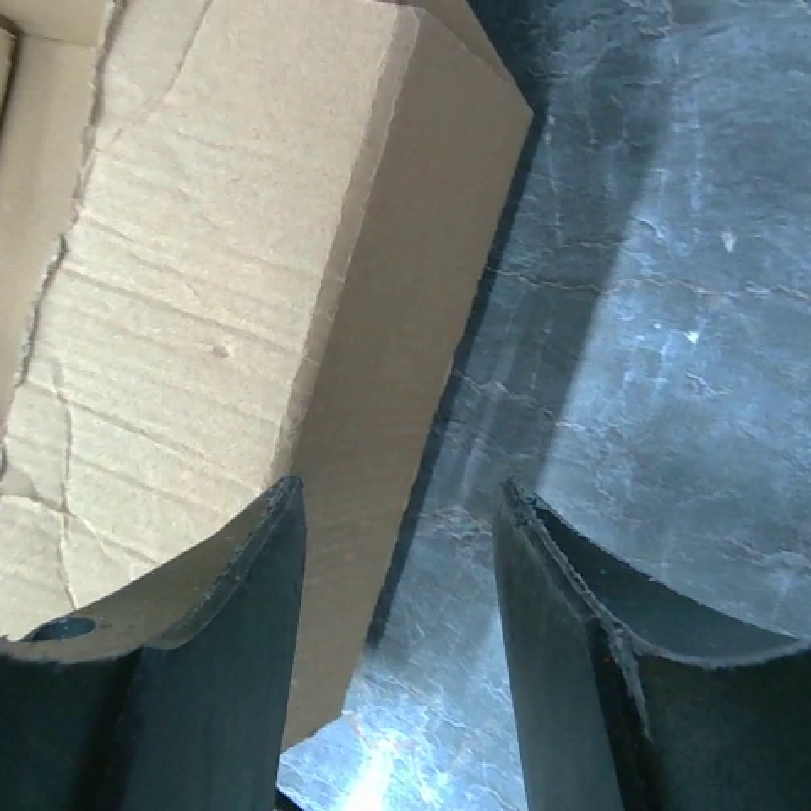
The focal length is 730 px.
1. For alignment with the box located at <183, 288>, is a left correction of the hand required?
yes
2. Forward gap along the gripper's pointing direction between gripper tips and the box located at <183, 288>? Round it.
about 4 centimeters
